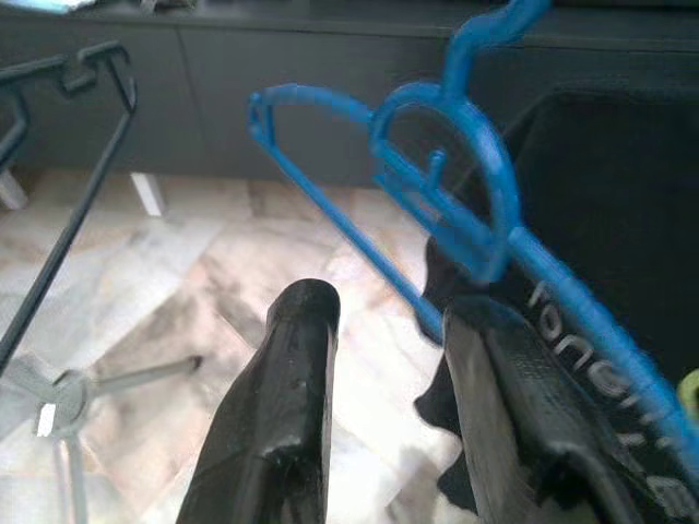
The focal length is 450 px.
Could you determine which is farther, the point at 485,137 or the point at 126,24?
the point at 126,24

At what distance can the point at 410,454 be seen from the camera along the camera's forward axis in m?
0.805

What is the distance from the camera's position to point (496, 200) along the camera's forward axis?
0.132m

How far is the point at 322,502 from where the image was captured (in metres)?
0.062

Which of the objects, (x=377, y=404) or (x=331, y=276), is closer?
(x=377, y=404)

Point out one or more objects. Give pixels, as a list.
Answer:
- blue hanger (437,209)

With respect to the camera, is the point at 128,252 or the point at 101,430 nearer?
the point at 101,430

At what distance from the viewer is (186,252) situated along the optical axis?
1.129 m

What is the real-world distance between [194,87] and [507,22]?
0.854m

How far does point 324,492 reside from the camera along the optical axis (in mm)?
63

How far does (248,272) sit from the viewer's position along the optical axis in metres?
1.088

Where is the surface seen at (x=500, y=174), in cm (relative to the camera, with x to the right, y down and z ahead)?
(4.3, -2.6, 12.7)

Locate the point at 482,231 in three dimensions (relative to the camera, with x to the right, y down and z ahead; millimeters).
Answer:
(45, -11, 152)

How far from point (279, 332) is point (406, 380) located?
864 millimetres

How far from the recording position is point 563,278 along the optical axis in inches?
5.16

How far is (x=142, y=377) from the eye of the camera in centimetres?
73.2

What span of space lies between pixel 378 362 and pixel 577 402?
0.883 m

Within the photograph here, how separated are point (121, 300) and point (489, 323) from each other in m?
1.097
